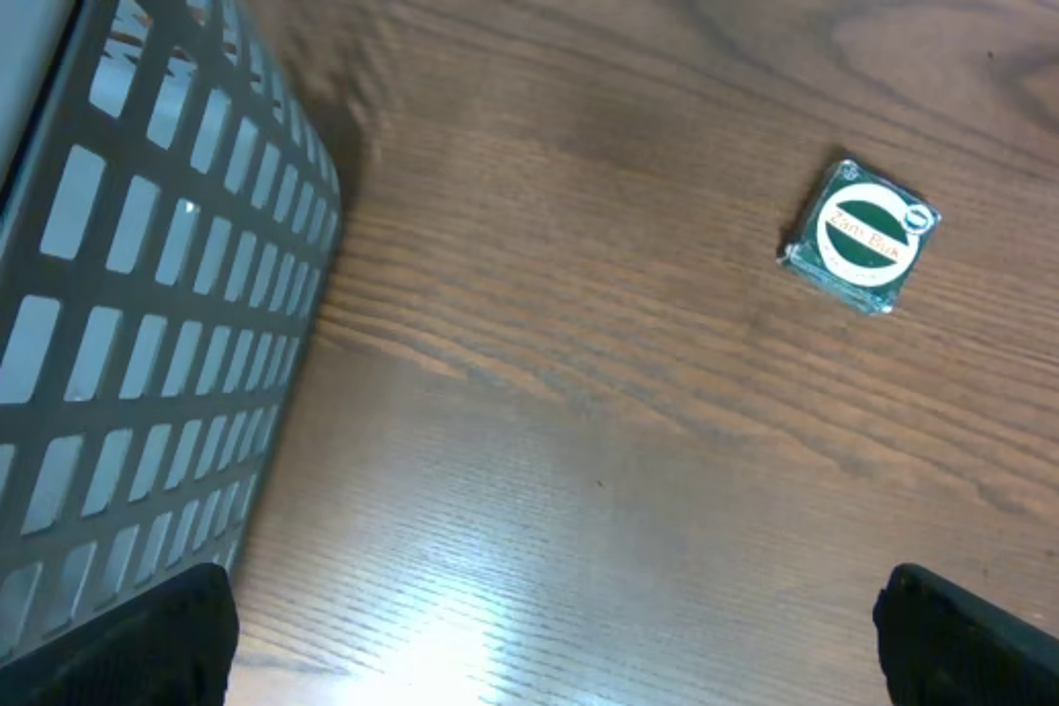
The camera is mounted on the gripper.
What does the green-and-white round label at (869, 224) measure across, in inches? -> Something like 2.2 inches.
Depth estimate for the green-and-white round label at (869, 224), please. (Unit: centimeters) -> That's 35.8 centimeters.
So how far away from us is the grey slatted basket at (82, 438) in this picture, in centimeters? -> Estimated at 18.6 centimeters.
